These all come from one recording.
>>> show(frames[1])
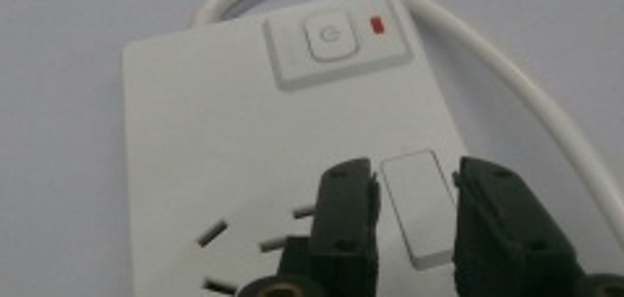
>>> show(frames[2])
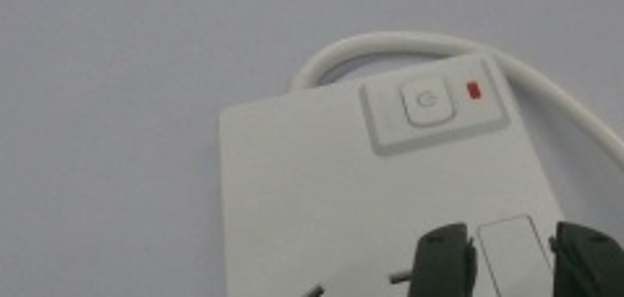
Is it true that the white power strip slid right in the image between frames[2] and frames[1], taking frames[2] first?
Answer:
no
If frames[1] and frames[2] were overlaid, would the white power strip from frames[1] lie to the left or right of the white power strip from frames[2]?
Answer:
left
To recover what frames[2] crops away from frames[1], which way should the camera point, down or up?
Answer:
down
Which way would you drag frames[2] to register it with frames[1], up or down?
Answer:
up
